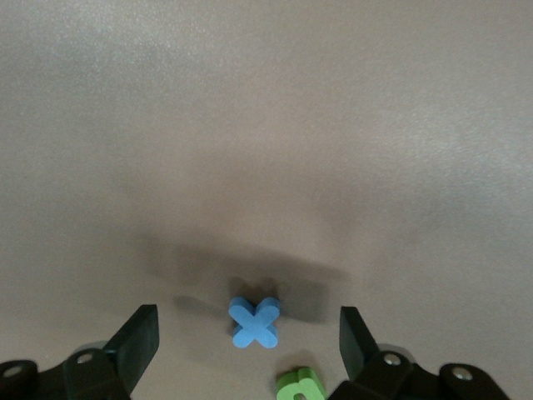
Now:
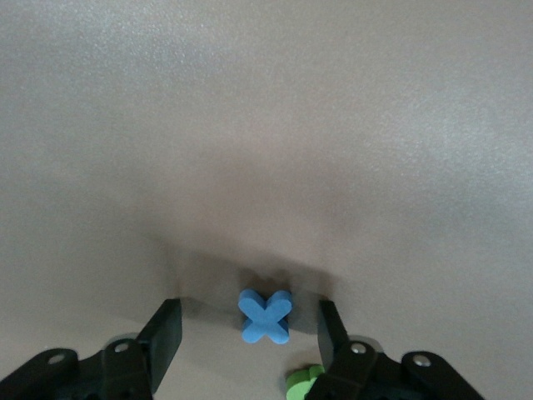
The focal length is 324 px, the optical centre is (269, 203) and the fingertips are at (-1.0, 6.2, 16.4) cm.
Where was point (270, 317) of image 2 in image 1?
[259, 323]
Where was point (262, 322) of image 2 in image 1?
[252, 328]
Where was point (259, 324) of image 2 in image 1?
[249, 329]
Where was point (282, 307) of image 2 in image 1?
[270, 313]
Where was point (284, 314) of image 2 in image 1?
[272, 320]
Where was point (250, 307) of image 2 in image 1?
[240, 313]
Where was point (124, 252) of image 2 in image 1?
[118, 253]
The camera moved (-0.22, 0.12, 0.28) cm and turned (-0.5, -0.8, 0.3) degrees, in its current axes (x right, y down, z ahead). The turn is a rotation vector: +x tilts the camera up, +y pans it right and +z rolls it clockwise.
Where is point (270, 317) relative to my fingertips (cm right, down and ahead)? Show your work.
Match in image 1: (259, 323)
Lens distortion: small
Without the rotation = (259, 323) rotated by (0.5, 0.8, -0.3) degrees = (264, 320)
Disparity in x = 264 - 270 = -6 px, too small to triangulate
Depth: about 14.6 cm
Right of the camera = (x - centre x) * depth / focal length = (270 - 269) * 14.6 / 324 = 0.0 cm
Down from the camera = (y - centre y) * depth / focal length = (317 - 203) * 14.6 / 324 = 5.1 cm
Offset = (right, down, depth) - fingertips = (0.0, 5.1, 14.6) - (-1.0, 6.2, 16.4) = (1.0, -1.1, -1.8) cm
Between the fingers? maybe
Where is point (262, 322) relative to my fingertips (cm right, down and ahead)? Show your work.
Match in image 1: (252, 328)
Lens distortion: small
Without the rotation = (252, 328) rotated by (0.5, 0.8, -0.3) degrees = (257, 325)
Disparity in x = 257 - 262 = -5 px, too small to triangulate
Depth: about 14.7 cm
Right of the camera = (x - centre x) * depth / focal length = (262 - 269) * 14.7 / 324 = -0.3 cm
Down from the camera = (y - centre y) * depth / focal length = (322 - 203) * 14.7 / 324 = 5.4 cm
Offset = (right, down, depth) - fingertips = (-0.3, 5.4, 14.7) - (-1.0, 6.2, 16.4) = (0.7, -0.8, -1.7) cm
Between the fingers? yes
